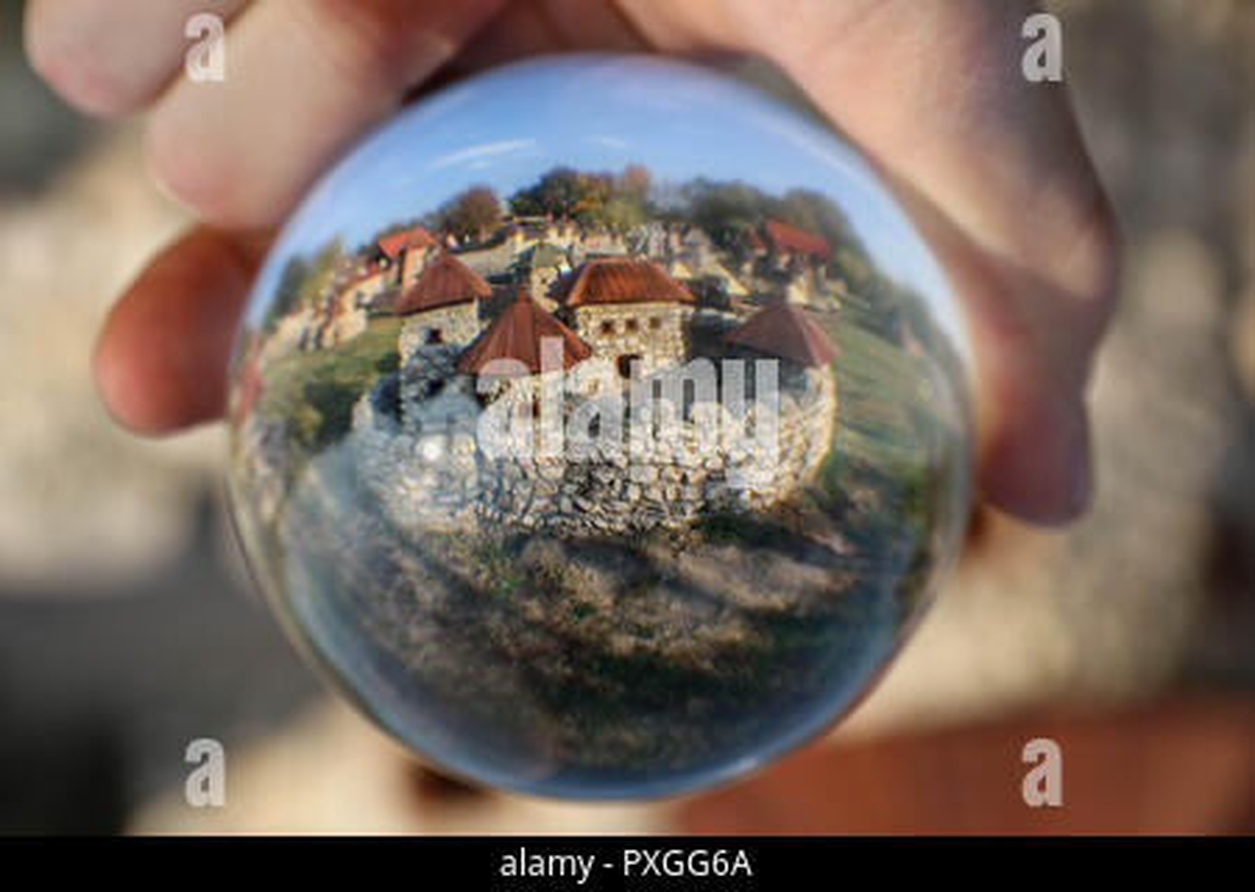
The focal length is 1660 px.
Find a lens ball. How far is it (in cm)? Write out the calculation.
Location: (598, 425)
Opposite edges: (230, 486), (966, 363)
Size in pixels = sqrt((966 - 230)^2 + (486 - 363)^2) = 746 px
Real size ≈ 8.0 cm
Distance from the camera = focal length * real size / size in pixels = 1660 * 8.0 / 746 = 17.8 cm
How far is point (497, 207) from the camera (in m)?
0.175
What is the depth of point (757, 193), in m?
0.179
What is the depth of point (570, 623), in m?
0.174
